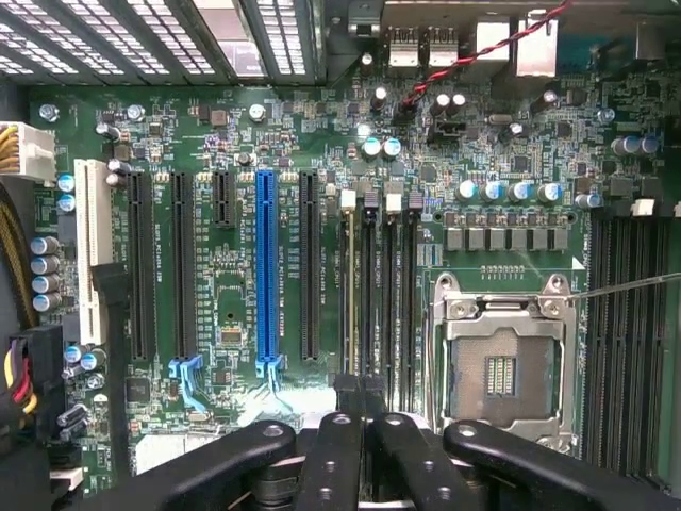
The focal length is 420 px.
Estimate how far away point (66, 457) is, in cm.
20.9
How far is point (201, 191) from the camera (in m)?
0.20
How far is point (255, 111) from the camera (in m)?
0.20
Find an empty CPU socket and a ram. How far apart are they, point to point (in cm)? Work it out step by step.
Empty CPU socket: pixel (500, 373), depth ≈ 21.1 cm
Ram: pixel (351, 289), depth ≈ 20.7 cm
Gap across the image ≈ 8.7 cm
Depth gap = 21.1 − 20.7 = 0.4 cm
Straight-line distance = √(gap across the image² + depth gap²) = √(8.7² + 0.4²) = 8.7 cm
